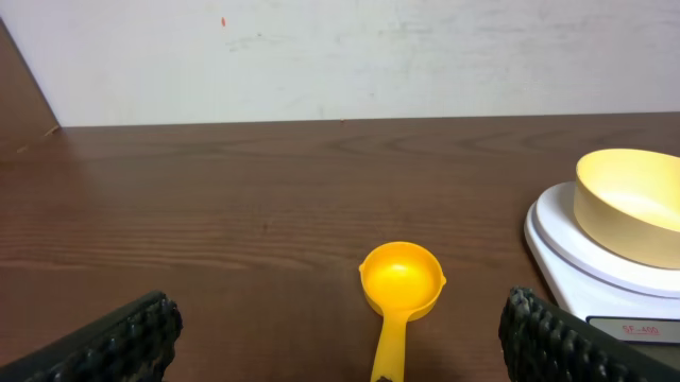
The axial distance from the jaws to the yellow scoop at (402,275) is 160 mm.
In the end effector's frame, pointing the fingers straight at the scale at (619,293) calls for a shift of 205 mm right and 107 mm down.
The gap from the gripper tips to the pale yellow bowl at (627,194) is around 343 mm.
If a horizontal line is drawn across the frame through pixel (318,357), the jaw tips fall above it.
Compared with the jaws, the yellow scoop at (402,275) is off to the right.
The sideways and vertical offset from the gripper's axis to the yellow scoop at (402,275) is 50 mm right and 119 mm down.
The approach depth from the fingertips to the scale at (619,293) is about 124 mm.
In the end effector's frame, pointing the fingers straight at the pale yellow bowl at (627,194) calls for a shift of 261 mm right and 68 mm down.
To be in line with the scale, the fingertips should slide 205 mm right.
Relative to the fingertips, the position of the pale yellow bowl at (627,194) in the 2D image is higher.
